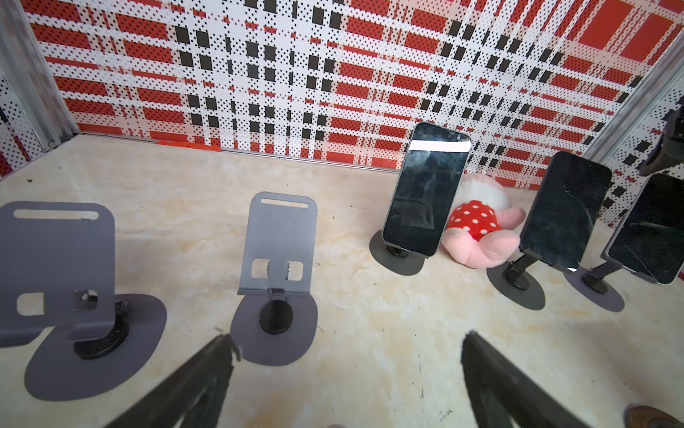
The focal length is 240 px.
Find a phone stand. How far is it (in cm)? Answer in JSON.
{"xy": [276, 314], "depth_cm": 24.8}
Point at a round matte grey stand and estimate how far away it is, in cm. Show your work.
Position in the image: (407, 265)
Edges: (370, 240), (419, 271)
Size in pixels = sqrt((419 - 370)^2 + (271 - 240)^2) = 58 px
Physical size: about 8.0 cm
Depth = focal length * physical size / size in pixels = 240 * 8.0 / 58 = 33.1 cm
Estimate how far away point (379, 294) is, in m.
0.299
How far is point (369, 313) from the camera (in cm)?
27.7
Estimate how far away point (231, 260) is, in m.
0.291
